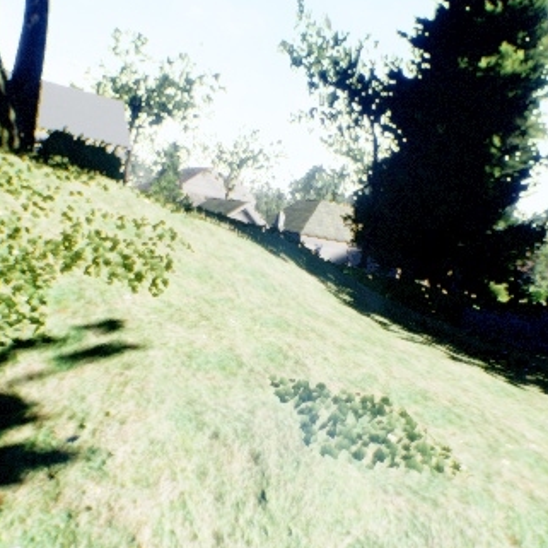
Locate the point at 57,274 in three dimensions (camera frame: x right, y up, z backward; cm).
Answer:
(-237, -3, -607)

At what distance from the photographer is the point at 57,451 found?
339 cm

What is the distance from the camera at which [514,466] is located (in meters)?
4.24

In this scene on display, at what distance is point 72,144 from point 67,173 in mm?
6912

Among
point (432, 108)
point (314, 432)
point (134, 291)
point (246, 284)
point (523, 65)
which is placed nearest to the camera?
point (314, 432)

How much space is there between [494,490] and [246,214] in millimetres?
57439

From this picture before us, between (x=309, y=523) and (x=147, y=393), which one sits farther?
(x=147, y=393)

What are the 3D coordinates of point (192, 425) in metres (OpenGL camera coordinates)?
(-0.55, -1.02, -3.56)

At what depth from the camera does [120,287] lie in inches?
248

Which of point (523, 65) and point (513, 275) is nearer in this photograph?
point (523, 65)

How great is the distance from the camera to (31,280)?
5.52 meters

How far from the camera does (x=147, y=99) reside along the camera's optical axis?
66.8 metres

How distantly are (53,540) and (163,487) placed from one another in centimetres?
63

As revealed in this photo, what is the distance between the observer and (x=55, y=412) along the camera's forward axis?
3885 millimetres

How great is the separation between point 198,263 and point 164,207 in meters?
2.75

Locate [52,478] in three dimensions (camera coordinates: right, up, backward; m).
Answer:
(-1.31, -1.22, -3.13)

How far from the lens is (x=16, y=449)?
3489mm

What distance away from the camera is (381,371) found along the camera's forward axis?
6060 mm

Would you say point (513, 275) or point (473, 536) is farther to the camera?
point (513, 275)

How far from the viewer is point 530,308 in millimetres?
27874

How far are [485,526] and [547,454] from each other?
194cm

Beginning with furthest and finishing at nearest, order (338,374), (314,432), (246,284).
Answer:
1. (246,284)
2. (338,374)
3. (314,432)

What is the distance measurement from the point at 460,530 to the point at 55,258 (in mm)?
5115
